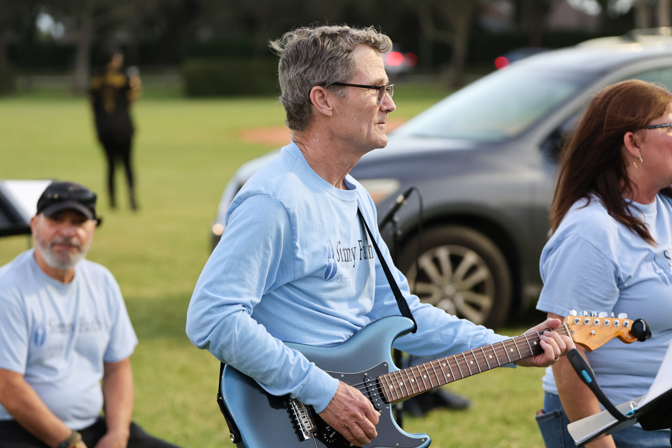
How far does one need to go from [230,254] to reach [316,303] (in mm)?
456

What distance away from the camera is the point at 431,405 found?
11.7m

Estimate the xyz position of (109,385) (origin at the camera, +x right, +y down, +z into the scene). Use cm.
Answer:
(-97, 69, 821)

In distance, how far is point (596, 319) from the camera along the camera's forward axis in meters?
5.48

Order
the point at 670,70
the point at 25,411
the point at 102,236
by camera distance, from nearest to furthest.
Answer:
1. the point at 25,411
2. the point at 670,70
3. the point at 102,236

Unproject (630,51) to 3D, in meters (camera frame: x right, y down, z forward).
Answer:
(2.24, -1.31, 14.50)

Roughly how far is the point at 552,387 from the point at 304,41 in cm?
157

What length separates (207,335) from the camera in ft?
16.3

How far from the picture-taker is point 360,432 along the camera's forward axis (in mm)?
5130

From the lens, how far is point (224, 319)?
492 centimetres

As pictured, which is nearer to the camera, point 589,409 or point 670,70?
point 589,409

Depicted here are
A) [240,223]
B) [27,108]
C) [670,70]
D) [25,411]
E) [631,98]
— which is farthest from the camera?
[27,108]

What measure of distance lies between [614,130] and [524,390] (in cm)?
650

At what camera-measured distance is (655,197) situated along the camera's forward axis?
614cm

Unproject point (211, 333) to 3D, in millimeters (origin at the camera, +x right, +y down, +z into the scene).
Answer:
(-324, 284, 4959)

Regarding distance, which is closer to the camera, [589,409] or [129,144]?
[589,409]

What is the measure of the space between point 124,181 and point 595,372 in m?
29.6

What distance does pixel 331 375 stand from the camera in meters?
5.34

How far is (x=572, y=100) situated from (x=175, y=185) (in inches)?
800

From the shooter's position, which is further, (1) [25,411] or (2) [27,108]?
(2) [27,108]

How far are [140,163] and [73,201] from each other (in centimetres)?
3336

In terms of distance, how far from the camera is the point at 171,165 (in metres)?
40.0

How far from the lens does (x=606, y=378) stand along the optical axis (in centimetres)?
586
